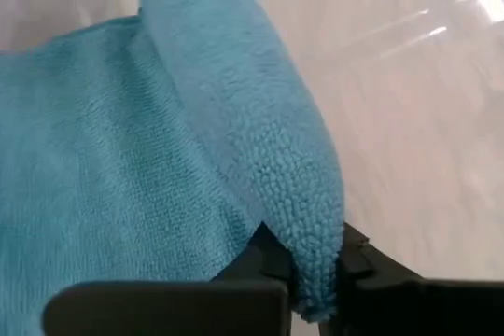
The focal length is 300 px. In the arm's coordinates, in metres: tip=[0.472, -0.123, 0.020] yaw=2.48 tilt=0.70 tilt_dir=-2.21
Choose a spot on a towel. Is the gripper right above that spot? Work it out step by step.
Towel: at (311, 261)
Going straight down, the gripper lands at: (299, 223)
Error right in the image ≈ 0.001 m
Error up in the image ≈ -0.016 m
Image right, in the arm's axes = (cos(yaw), sin(yaw)) = (cos(2.48), sin(2.48)) = (-0.789, 0.614)
Image up, in the arm's axes = (-sin(yaw), cos(yaw)) = (-0.614, -0.789)
Move = error right × image right + error up × image up = 0.001 × (-0.789, 0.614) + (-0.016) × (-0.614, -0.789) = (0.009, 0.013) m
Target = tip + move = (0.472, -0.123) + (0.009, 0.013) = (0.481, -0.110) m
Length of the move = √(0.009² + 0.013²) = 0.016 m
Lined up (within 0.02 m)? 0.016 < 0.02, so yes
